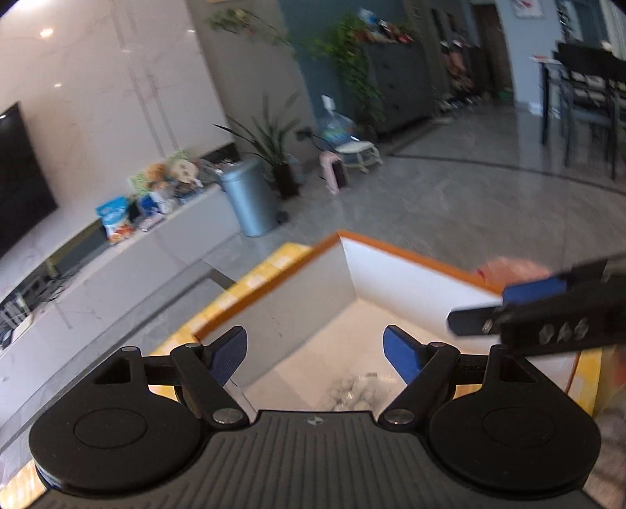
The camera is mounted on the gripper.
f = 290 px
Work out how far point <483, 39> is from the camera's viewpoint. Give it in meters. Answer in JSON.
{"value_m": 3.29}
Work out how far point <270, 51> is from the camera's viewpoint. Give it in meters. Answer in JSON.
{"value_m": 1.76}
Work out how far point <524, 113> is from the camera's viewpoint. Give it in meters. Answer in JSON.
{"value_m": 2.56}
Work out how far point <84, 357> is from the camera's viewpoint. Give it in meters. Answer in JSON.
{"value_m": 1.12}
